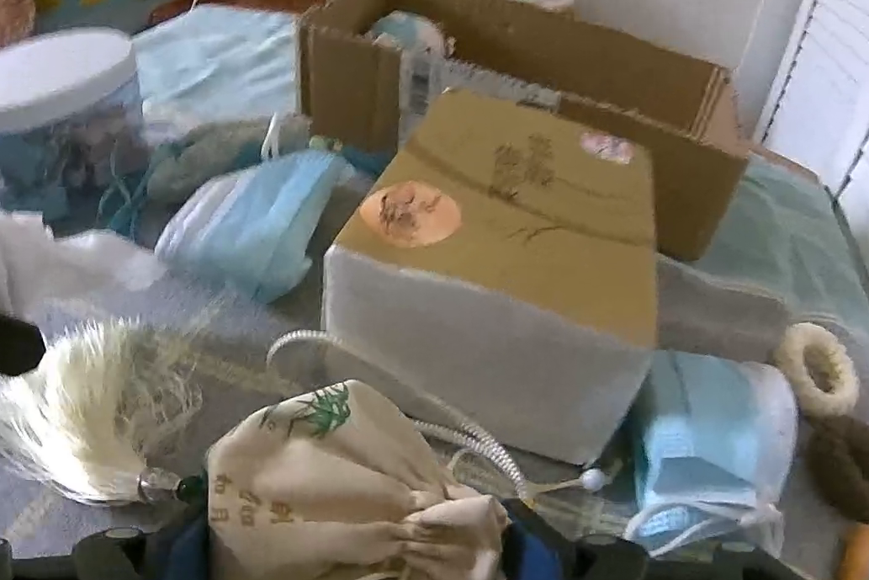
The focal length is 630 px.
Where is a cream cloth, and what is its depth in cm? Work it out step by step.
Pixel: (326, 492)
Opposite edges: (210, 491), (506, 524)
Span in the image = sqrt((506 - 210)**2 + (524 - 491)**2) = 298 px
Physical span ~ 5.8 cm
Depth = focal length * physical span / span in the image = 630 * 5.8 / 298 = 12.3 cm
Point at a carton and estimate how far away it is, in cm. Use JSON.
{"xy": [364, 93], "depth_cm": 28.9}
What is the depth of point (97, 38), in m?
0.268
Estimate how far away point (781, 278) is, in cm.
27.3
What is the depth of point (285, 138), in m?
0.257
